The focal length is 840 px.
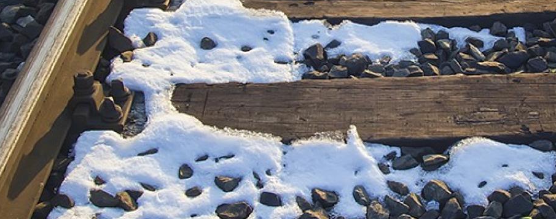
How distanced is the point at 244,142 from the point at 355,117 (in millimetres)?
521

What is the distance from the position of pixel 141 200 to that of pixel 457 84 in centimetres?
155

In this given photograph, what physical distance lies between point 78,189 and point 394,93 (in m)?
1.48

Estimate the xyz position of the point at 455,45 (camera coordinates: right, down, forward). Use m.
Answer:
(0.90, -0.33, 4.23)

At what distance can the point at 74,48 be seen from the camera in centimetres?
402

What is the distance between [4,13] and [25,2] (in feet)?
0.48

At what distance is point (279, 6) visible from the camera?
458 cm

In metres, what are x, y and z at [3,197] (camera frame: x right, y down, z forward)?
(-1.06, 0.34, 3.26)

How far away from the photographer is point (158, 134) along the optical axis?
3.71 m

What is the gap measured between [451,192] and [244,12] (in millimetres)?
1694

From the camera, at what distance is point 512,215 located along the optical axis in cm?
325

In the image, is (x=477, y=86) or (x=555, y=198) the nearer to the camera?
(x=555, y=198)

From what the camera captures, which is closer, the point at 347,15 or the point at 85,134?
the point at 85,134

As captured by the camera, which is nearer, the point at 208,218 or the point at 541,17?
the point at 208,218

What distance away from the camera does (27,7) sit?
4735mm

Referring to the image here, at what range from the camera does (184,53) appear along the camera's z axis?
4237mm

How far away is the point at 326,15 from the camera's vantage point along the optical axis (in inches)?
176

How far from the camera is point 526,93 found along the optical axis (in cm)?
381

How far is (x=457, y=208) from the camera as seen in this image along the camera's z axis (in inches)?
128

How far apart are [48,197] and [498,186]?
1.83 meters

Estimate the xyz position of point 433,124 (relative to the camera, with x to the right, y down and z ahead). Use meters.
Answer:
(0.69, 0.07, 3.69)
